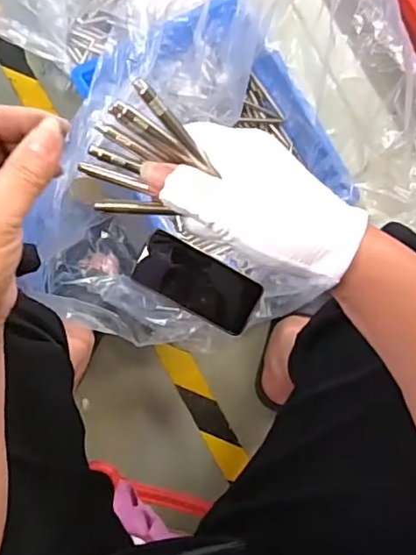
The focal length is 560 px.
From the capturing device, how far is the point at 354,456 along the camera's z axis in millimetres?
425

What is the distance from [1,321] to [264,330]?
1.809 feet

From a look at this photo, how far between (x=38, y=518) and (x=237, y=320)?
0.376 meters

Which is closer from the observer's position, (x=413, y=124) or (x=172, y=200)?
(x=172, y=200)

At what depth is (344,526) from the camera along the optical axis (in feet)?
1.384

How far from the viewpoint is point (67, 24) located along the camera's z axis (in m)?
0.831

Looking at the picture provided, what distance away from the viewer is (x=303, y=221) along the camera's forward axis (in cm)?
30.8

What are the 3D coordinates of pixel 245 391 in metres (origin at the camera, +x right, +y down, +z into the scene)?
(0.056, 0.169, 0.837)

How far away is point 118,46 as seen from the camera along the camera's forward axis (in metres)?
0.564

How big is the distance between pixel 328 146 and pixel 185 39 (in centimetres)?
24.0

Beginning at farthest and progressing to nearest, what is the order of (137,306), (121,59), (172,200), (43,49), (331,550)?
(43,49) > (137,306) > (121,59) > (331,550) > (172,200)

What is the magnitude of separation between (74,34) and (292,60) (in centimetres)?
33.0

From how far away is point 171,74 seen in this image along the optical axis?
61.1cm

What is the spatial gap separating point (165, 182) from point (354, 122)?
2.254ft

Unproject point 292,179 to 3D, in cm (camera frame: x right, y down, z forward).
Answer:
(4.7, -5.5, 31.8)

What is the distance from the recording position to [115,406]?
0.790m

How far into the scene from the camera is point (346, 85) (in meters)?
0.892

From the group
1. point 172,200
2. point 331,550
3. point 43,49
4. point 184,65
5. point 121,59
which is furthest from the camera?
point 43,49

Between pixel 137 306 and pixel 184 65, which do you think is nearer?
pixel 184 65

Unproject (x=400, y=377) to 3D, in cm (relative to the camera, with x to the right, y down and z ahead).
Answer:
(11.9, 6.2, 35.2)

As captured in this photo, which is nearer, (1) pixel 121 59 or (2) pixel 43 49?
(1) pixel 121 59

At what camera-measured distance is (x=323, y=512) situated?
0.425 meters

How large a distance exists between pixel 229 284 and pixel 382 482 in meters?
0.334
